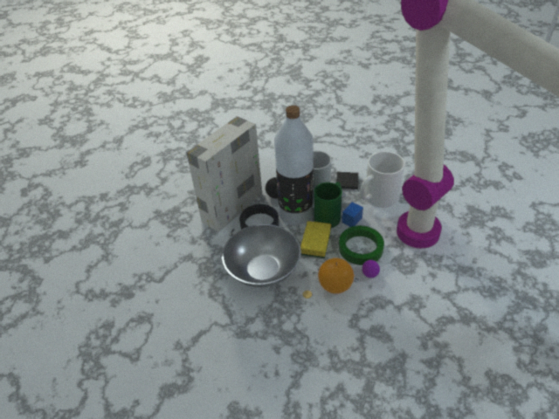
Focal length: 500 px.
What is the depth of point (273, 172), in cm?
141.0
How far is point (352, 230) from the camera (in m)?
1.207
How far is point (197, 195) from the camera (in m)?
1.211
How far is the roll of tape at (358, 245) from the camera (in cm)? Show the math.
Real size ≈ 10.3 cm
Endpoints: (339, 245), (383, 245)
Apparent size = 383 − 339 = 44 px
Distance from the camera = focal length × real size ÷ apparent size = 500 × 10.3 ÷ 44 = 117.0 cm
